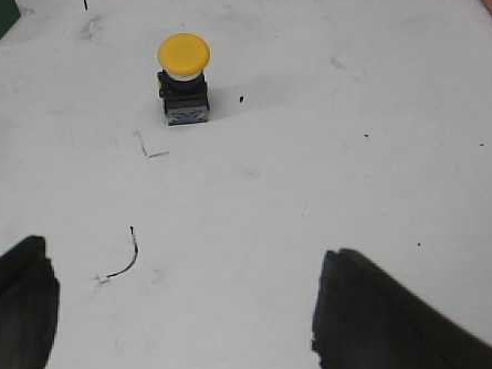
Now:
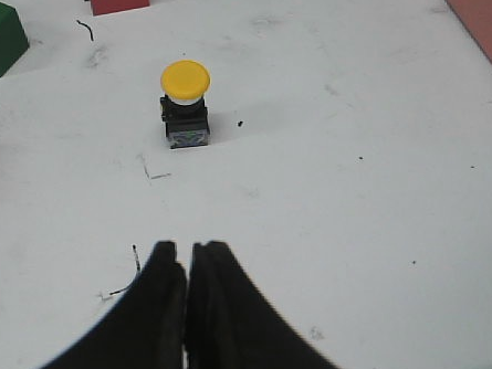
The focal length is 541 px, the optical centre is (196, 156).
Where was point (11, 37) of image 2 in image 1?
[0, 6]
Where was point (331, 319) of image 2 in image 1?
hidden
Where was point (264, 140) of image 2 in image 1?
[266, 117]
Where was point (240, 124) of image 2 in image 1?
[241, 99]
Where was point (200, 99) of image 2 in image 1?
[200, 75]
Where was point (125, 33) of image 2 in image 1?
[121, 2]
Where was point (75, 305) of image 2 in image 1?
[72, 288]
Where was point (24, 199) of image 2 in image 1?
[18, 178]
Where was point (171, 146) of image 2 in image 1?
[170, 123]
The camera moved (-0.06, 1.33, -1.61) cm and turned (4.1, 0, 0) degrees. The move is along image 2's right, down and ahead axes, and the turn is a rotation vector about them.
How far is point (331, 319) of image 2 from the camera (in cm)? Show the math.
In image 1: hidden, so can't triangulate
Depth by eye ≈ 38.5 cm
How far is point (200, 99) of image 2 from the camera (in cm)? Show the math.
In image 1: (200, 75)
Lens distortion: small
Without the rotation = (200, 75) rotated by (-4.1, 0, 0) degrees = (200, 114)
Parallax in y = 114 - 99 = 15 px
Pixels from centre = 114 - 156 = -42 px
Depth = (focal length × move down - pixels from centre × move ahead) / parallax = (541 × 1.33 - (-42) × (-1.61)) / 15 = (719.53 - 67.62) / 15 = 651.91 / 15 = 43.5 cm
